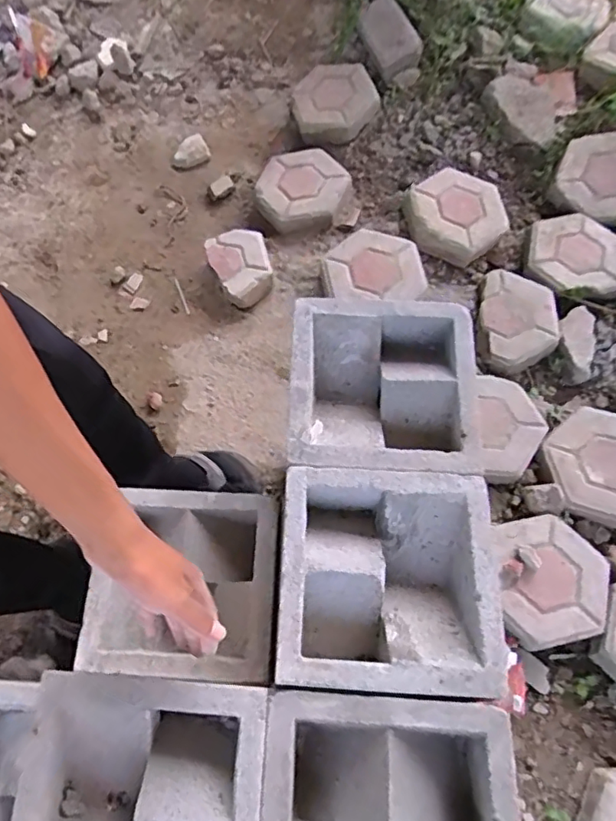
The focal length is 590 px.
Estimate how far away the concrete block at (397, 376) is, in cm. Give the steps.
Endpoints: (289, 386), (474, 386)
Actual span ≈ 20.5 cm
Span in the image = 474 - 289 = 185 px
Distance from the camera = focal length · actual span / span in the image = 590 · 20.5 / 185 = 65.4 cm
